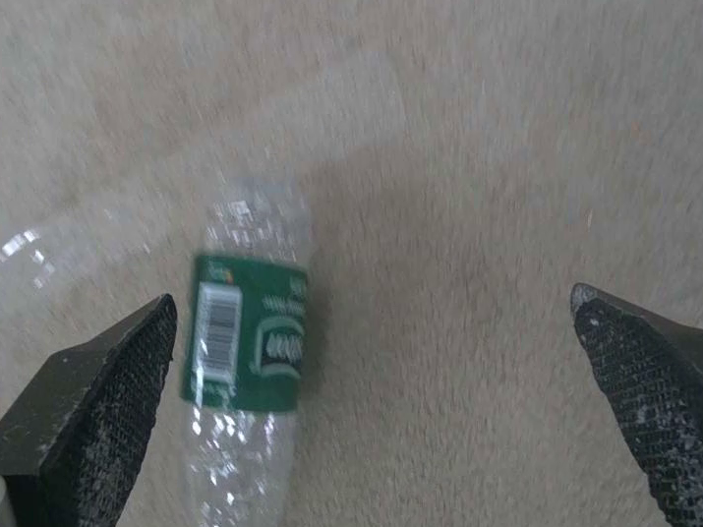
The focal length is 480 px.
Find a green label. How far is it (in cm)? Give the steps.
Location: (249, 306)
Endpoints: (191, 328), (303, 340)
Size in pixels = √((303 - 191)² + (340 - 328)²) = 113 px
Real size ≈ 5.1 cm
Distance from the camera = focal length · real size / size in pixels = 480 · 5.1 / 113 = 21.7 cm
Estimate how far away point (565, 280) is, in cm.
21.3
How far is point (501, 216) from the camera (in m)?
0.23
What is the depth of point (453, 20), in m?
0.24
